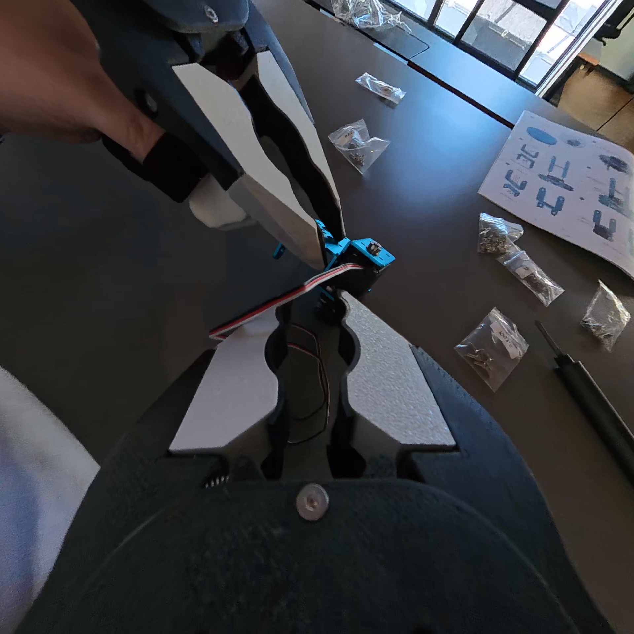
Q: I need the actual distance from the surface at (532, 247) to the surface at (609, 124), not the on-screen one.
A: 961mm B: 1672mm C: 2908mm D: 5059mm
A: D: 5059mm
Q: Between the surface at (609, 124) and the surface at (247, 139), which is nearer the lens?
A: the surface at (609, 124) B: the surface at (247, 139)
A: B: the surface at (247, 139)
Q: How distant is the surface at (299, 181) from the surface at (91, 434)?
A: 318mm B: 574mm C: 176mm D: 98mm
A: C: 176mm
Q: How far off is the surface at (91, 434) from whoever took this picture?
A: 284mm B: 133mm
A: B: 133mm
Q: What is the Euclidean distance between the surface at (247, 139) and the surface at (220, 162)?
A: 19mm
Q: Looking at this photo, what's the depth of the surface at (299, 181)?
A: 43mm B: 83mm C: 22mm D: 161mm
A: D: 161mm
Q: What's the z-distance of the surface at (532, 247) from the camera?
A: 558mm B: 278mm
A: B: 278mm
